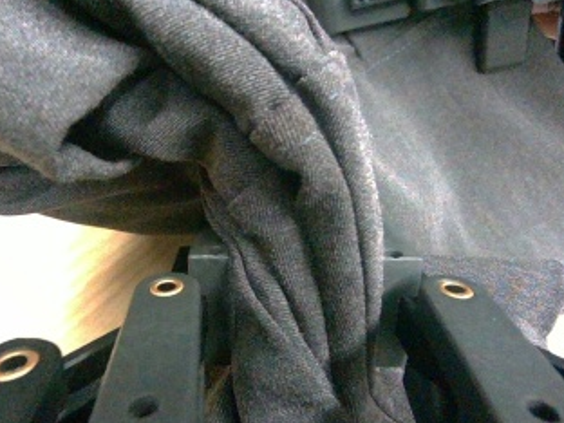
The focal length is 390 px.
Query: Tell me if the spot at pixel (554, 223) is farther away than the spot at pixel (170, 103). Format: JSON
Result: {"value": true}
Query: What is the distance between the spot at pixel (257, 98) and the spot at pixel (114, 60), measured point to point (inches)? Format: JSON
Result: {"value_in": 1.0}
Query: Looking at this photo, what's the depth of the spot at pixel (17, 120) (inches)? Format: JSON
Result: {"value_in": 2.4}
